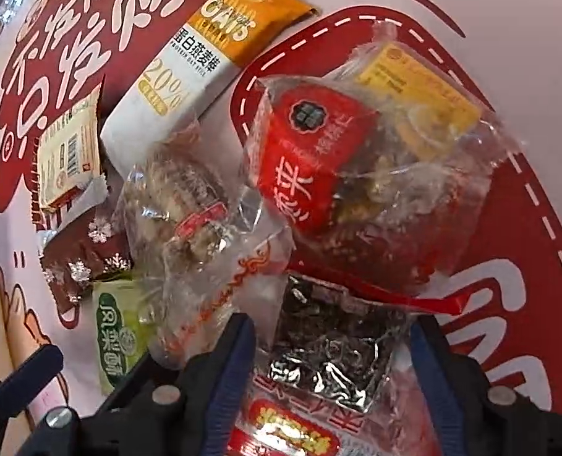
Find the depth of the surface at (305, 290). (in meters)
The surface at (305, 290) sits about 0.119 m away.
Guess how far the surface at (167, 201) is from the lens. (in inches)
About 5.3 in.
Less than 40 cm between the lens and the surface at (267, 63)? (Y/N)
Y
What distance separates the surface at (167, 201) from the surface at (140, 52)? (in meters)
Roughly 0.132 m.
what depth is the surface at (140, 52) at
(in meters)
I'd estimate 0.208 m.
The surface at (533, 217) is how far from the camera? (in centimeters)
Estimated at 10.8 cm.
